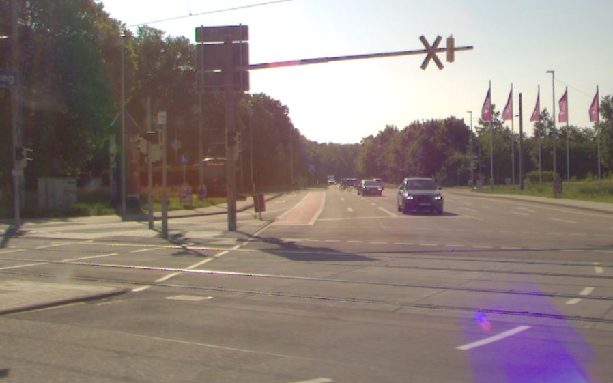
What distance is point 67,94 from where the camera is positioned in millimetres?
53381

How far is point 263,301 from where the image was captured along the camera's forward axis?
947 cm

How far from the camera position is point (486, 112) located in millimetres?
74577

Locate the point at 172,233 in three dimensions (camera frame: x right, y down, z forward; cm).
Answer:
(-405, 125, 2149)

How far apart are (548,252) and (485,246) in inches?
75.3

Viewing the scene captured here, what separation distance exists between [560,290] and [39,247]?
1388cm

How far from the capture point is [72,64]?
5332cm

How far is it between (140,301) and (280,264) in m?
4.39

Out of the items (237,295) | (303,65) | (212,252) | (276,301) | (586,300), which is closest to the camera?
(586,300)

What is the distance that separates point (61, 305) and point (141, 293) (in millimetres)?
1270

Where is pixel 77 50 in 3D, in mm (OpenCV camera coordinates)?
(-17039, -10291, 53405)

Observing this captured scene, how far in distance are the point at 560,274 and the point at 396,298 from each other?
3.55m

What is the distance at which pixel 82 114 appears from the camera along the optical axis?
55449 millimetres

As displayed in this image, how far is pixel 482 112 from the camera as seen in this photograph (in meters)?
74.8

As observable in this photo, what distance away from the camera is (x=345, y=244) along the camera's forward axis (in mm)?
17148

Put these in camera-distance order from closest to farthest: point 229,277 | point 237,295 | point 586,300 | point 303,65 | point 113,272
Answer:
point 586,300, point 237,295, point 229,277, point 113,272, point 303,65

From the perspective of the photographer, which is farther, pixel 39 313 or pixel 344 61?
pixel 344 61

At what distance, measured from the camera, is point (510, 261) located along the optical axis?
13.0m

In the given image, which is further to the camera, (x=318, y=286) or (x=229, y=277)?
(x=229, y=277)

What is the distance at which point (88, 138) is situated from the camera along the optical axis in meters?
58.6

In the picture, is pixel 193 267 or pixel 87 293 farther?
pixel 193 267

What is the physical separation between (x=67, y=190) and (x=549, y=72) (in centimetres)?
3173

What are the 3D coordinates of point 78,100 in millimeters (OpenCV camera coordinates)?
(-16703, -6563, 52524)
